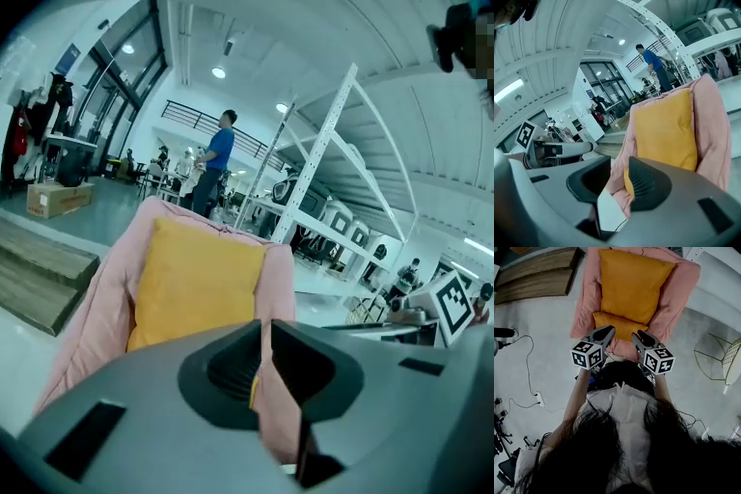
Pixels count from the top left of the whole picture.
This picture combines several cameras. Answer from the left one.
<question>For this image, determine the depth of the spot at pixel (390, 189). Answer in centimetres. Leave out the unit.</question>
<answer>111</answer>
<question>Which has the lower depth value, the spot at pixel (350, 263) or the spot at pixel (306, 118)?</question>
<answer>spot at pixel (306, 118)</answer>
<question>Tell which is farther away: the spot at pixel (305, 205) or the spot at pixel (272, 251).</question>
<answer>spot at pixel (305, 205)</answer>
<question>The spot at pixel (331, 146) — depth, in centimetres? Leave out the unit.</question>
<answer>56</answer>
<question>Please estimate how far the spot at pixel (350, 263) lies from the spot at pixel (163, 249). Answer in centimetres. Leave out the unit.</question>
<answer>239</answer>
